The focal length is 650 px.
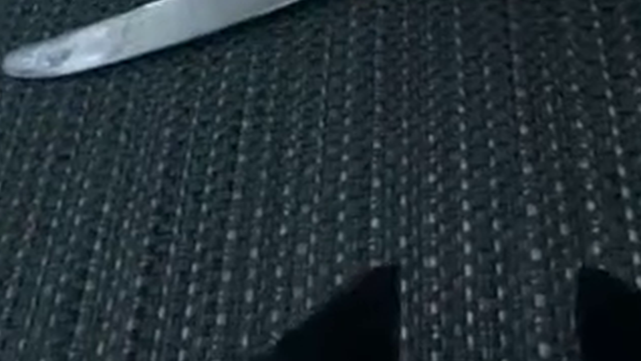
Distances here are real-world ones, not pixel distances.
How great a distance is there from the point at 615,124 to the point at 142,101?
129 mm

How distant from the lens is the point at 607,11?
0.525 ft

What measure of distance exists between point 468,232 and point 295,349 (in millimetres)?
81

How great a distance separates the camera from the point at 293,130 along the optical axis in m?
0.174

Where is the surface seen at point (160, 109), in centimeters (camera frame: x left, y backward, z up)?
(4.4, -19.2, 2.0)

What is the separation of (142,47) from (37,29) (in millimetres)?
43

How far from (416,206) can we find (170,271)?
0.205 feet

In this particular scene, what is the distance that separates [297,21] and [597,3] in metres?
0.084

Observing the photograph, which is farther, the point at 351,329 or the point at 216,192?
the point at 216,192

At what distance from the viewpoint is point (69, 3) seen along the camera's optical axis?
0.225m

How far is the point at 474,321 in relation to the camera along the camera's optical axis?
0.450ft

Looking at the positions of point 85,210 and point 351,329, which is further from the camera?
point 85,210

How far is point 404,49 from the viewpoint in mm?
175

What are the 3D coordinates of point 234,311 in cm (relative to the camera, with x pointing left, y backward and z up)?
(1.9, -15.6, -3.0)

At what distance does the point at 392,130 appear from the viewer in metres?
0.165

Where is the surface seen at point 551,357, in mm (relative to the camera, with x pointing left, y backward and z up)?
(-47, -128, -37)

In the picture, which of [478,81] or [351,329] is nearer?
[351,329]

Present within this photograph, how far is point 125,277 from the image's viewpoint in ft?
0.560

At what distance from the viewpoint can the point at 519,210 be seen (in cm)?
14.5

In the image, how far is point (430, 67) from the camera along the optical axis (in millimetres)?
170

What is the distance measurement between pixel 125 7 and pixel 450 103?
0.367ft
